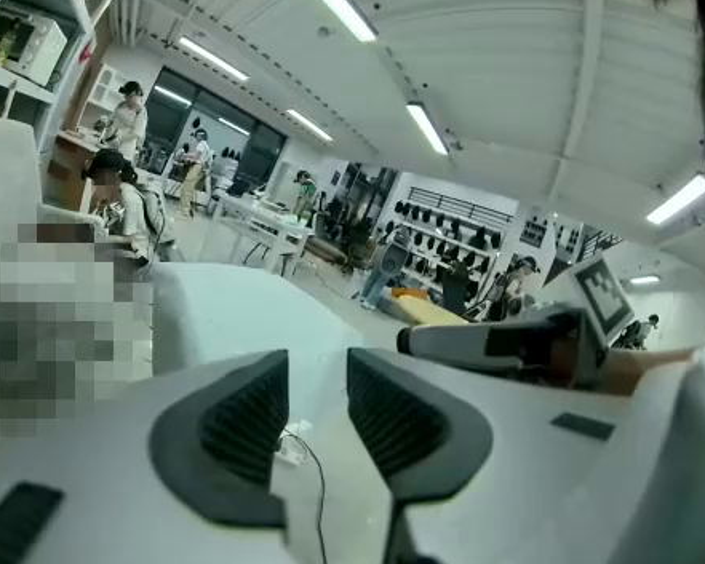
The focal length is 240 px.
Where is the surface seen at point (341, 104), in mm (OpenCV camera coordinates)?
(-112, -3062, 3474)

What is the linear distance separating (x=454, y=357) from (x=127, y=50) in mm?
5459

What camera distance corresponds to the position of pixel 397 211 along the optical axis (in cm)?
449.0

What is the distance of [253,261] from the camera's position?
3.004 m

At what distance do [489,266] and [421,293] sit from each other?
1.179m

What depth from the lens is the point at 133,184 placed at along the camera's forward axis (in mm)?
1015

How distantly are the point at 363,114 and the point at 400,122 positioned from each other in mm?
693

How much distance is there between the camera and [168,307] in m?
0.486

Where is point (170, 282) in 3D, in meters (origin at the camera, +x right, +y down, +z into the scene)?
(-0.484, 0.018, 0.541)

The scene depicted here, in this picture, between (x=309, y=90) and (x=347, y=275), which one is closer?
(x=309, y=90)

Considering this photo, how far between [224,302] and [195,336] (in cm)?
17.8

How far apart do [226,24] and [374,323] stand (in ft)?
14.681

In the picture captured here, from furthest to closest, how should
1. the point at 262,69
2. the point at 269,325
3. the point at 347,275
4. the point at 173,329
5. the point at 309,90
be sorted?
the point at 347,275 → the point at 309,90 → the point at 262,69 → the point at 269,325 → the point at 173,329

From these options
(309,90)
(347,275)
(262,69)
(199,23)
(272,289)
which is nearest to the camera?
(272,289)

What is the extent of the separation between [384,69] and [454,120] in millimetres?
1343

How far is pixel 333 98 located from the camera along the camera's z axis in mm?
3336

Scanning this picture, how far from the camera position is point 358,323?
2.779m

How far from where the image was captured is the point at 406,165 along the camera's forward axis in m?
4.769

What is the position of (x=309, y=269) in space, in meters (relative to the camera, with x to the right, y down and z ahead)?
(-0.719, -0.205, 3.997)

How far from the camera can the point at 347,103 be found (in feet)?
10.999

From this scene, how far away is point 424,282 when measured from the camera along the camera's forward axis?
421.8 centimetres

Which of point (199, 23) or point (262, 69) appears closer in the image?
point (199, 23)

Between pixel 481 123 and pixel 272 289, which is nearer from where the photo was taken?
pixel 272 289
